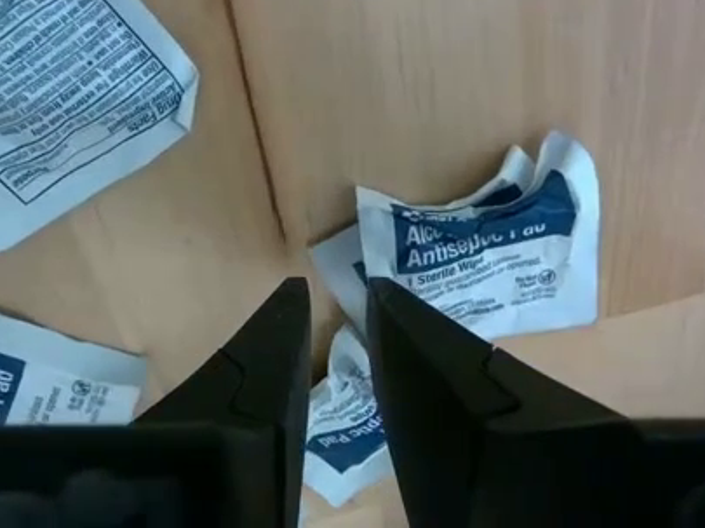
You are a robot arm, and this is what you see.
The Euclidean distance from the gripper fingertips to the white alcohol pad packet located at [343, 396] is 29 mm.
